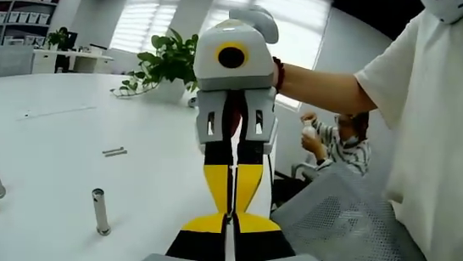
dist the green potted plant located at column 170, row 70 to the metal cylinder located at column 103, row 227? approximately 72.1 centimeters
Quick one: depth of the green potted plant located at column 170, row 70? approximately 73.9 centimeters
